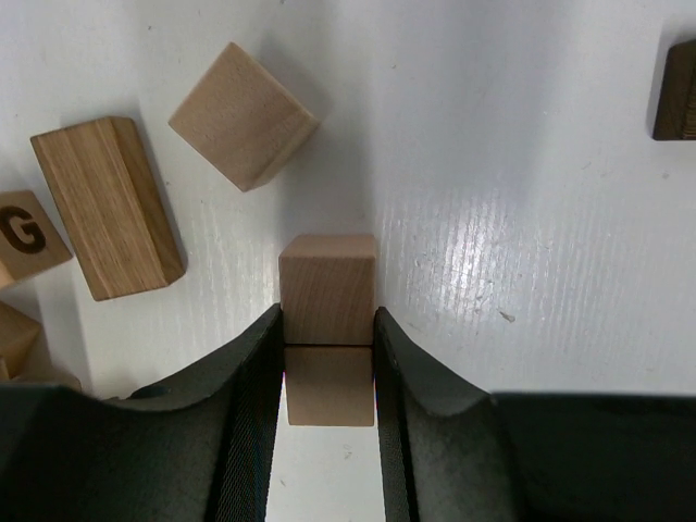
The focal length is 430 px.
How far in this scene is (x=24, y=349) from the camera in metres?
0.169

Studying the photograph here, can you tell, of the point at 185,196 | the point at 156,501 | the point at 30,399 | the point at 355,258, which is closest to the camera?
the point at 30,399

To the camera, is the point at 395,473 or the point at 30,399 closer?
the point at 30,399

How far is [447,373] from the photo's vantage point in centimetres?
8.9

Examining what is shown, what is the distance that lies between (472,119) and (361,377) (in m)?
0.094

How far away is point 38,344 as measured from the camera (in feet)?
0.573

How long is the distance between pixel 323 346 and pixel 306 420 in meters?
0.028

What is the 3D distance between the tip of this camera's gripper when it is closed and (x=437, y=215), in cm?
5.2

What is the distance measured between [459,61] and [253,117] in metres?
0.071

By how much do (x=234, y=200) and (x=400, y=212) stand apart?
61 mm

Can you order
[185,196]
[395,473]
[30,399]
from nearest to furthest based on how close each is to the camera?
[30,399] → [395,473] → [185,196]

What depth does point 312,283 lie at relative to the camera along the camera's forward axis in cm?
13.1

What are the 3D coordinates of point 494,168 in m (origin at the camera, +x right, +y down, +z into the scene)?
(0.052, -0.033, 0.148)

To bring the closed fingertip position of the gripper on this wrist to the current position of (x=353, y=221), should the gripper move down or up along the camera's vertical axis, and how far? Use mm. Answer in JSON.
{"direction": "up", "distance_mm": 33}

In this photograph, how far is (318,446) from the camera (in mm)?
182

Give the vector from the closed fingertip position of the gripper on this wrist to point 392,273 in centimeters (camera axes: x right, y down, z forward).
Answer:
(2.3, -1.4, 1.1)

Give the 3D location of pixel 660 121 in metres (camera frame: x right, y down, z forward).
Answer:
(0.104, -0.047, 0.139)

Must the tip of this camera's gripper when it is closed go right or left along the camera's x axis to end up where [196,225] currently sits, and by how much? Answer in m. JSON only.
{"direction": "left", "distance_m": 0.050}

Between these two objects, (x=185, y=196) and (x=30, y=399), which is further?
(x=185, y=196)

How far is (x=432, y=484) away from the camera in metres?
0.057

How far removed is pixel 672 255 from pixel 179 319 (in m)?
0.187

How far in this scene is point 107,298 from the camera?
0.152m

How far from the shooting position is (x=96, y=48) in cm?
14.3

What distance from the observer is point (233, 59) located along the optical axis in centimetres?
11.6

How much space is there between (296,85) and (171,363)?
0.120 meters

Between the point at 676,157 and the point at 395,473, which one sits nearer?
the point at 395,473

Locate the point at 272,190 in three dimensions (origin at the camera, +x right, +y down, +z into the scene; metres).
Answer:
(-0.027, -0.026, 0.154)
